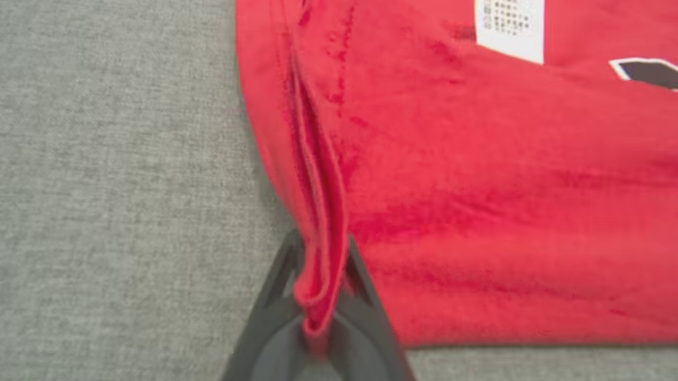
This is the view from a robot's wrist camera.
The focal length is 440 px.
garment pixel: (539,168)
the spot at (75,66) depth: 132mm
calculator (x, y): Calculator not visible
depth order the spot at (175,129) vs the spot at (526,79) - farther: The spot at (526,79)
